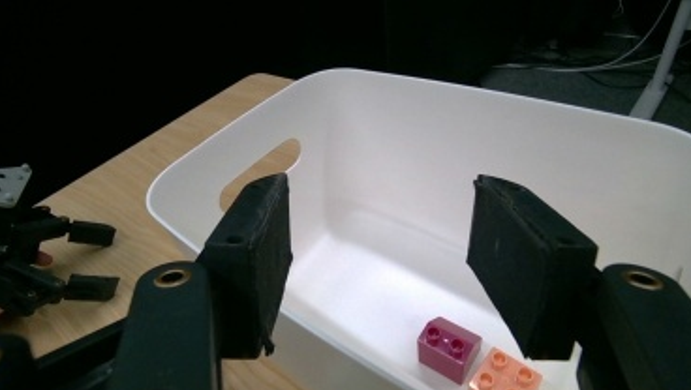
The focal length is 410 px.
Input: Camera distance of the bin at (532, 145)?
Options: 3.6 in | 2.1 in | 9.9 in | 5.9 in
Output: 9.9 in
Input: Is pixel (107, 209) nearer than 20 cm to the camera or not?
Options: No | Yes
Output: No
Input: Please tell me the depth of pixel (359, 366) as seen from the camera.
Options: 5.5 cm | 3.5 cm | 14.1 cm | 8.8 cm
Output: 14.1 cm
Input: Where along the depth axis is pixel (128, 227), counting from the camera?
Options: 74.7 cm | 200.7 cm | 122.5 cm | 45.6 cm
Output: 45.6 cm
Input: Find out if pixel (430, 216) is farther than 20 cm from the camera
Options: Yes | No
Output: Yes
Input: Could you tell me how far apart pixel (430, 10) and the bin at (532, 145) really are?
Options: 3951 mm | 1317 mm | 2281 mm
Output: 1317 mm
